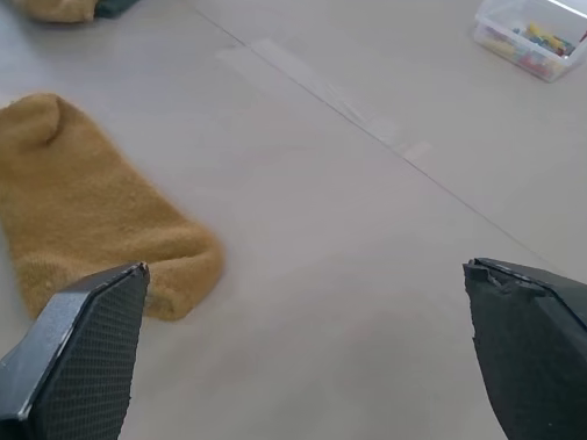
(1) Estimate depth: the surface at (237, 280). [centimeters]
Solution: 23.5 centimeters.
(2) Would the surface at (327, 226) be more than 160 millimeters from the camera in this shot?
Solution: Yep.
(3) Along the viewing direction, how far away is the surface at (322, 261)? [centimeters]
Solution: 25.1 centimeters.
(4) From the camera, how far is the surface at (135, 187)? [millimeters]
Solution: 252 millimeters.
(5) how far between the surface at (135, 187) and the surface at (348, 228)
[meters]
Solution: 0.124 meters.
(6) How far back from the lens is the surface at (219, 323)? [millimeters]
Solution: 217 millimeters.
